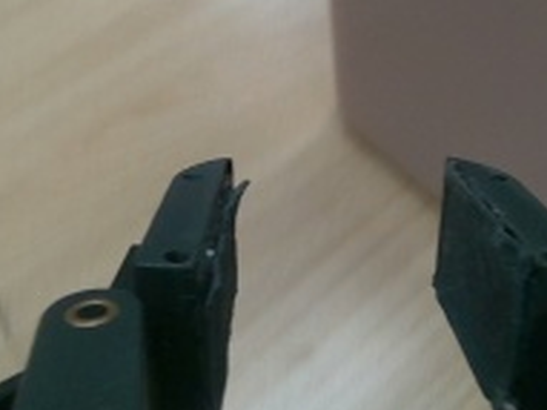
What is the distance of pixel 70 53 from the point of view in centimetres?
28.2

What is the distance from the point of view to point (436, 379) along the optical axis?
19.2cm

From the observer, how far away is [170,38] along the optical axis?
281 millimetres

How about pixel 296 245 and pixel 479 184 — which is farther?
pixel 296 245

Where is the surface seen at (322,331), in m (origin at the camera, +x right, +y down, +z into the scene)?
(0.016, 0.041, 0.204)

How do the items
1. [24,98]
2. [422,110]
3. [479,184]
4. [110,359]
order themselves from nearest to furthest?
[110,359] < [479,184] < [422,110] < [24,98]

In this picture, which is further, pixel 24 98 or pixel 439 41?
pixel 24 98

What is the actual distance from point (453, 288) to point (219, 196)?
0.042 meters

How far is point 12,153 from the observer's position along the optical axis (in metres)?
0.254

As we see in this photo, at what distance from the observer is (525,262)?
2.99 inches

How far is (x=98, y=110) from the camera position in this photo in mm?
262

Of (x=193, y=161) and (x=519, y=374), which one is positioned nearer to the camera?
(x=519, y=374)

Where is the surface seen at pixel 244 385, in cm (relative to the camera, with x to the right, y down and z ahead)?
(-0.9, 5.6, 19.7)

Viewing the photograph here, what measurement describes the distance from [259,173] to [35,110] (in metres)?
0.105

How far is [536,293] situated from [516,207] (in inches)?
0.63

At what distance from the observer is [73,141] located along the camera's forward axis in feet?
0.835

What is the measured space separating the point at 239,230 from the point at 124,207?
47 mm

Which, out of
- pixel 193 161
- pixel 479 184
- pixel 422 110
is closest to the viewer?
pixel 479 184

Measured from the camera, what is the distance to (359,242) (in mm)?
219

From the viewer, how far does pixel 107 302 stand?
0.073 meters

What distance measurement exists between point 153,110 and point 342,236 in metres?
0.098

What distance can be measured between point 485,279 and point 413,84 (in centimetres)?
12.1

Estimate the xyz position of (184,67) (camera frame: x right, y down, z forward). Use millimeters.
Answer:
(-39, -61, 271)
